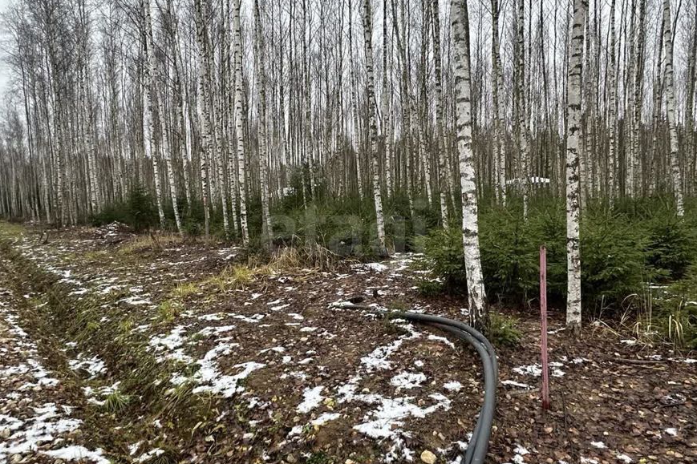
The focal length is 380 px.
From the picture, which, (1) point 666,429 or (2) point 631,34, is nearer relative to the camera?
(1) point 666,429

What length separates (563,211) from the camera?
18.1 ft

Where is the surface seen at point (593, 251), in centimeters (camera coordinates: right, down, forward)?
(277, 22, 437)

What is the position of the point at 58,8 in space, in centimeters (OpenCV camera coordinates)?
(-1147, -885, 1512)

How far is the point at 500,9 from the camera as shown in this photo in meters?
12.0

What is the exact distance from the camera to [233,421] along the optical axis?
2.97 m

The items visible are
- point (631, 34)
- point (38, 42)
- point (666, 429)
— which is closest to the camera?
point (666, 429)

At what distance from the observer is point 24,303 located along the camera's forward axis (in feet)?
21.7

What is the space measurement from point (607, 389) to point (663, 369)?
739 millimetres

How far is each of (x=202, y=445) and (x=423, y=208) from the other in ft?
27.0

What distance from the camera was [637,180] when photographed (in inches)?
609

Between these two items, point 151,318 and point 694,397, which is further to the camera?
point 151,318

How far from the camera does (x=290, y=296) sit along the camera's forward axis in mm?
5713

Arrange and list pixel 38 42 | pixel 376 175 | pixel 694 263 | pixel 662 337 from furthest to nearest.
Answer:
pixel 38 42, pixel 376 175, pixel 694 263, pixel 662 337

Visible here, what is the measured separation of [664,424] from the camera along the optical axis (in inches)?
102

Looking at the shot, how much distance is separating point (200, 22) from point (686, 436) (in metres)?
11.3

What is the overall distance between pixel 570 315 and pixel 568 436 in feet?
5.70

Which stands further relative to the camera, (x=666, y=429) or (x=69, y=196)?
(x=69, y=196)

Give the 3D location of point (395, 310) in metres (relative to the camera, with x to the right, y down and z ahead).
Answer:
(0.53, 0.89, 4.32)

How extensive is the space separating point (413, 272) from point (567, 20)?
11.7 m

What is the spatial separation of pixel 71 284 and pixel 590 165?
1485 cm

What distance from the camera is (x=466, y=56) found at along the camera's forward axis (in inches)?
135

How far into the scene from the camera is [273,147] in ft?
62.3
